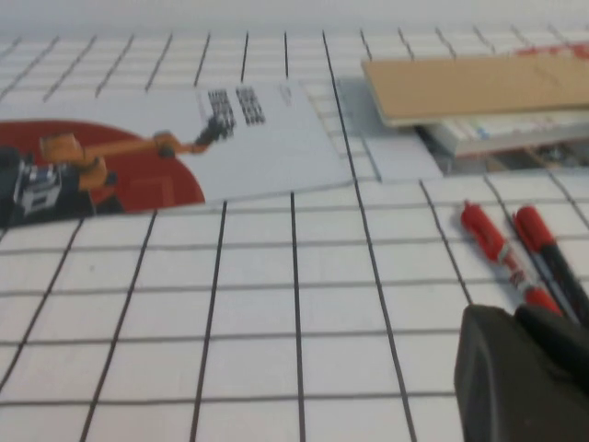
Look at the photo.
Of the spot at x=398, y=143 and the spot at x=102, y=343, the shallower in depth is the spot at x=102, y=343.
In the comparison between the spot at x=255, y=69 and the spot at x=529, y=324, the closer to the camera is the spot at x=529, y=324.
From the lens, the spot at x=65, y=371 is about 283 millimeters away.
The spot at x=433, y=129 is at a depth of 480 millimeters.
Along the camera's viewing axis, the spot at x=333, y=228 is 378 millimeters out.
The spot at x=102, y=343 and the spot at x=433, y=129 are 320 millimeters apart.
